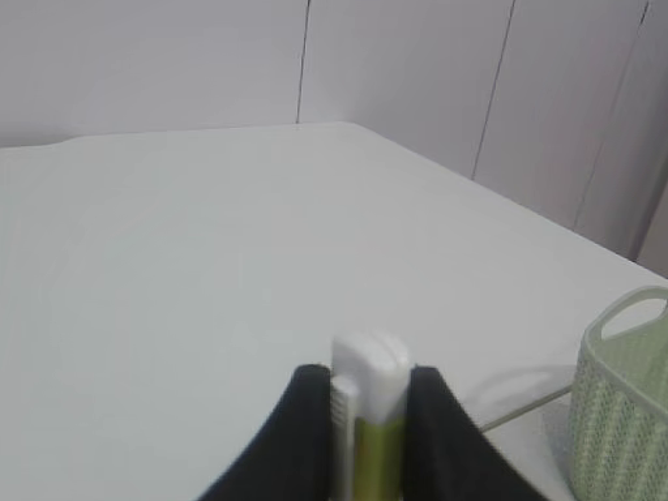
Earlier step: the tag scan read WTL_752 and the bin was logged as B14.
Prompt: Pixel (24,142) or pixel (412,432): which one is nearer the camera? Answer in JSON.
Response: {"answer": "pixel (412,432)"}

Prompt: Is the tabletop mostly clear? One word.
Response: Yes

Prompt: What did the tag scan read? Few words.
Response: WTL_752

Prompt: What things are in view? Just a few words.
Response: Tabletop, panels, green container, gripper, white and yellow-green object

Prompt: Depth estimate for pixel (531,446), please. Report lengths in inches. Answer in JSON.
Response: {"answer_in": 15.1}

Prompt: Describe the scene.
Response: A dark gripper reaches in from the bottom of the view, with a white and yellow-green object at its fingers. Beyond it is a plain, pale tabletop with light-coloured panels behind. A pale green container with a handle is partly visible on the right.

